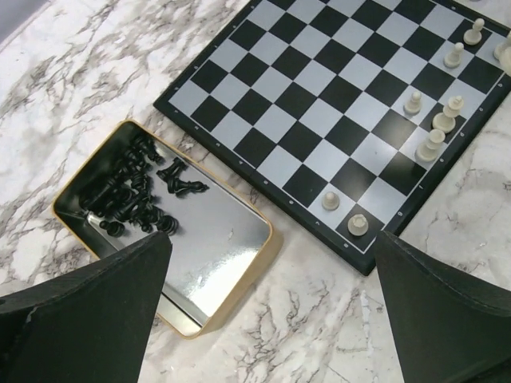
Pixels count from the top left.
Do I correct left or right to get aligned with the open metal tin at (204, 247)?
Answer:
Left
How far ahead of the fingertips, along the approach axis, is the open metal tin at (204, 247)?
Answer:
About 9.6 cm
